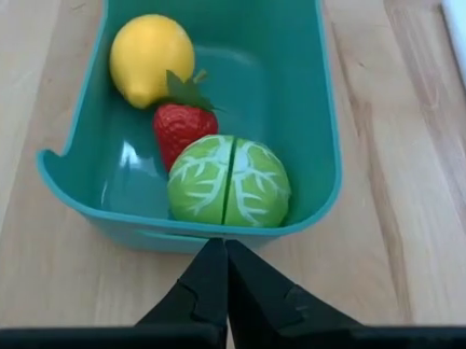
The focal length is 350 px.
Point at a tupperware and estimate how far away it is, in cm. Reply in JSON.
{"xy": [256, 37], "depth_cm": 20.3}
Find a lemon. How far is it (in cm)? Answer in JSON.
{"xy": [151, 46], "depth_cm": 16.0}
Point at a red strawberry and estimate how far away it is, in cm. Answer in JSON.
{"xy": [184, 123], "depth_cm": 15.8}
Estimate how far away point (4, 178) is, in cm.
16.8
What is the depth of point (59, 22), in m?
0.218
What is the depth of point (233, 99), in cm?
20.1
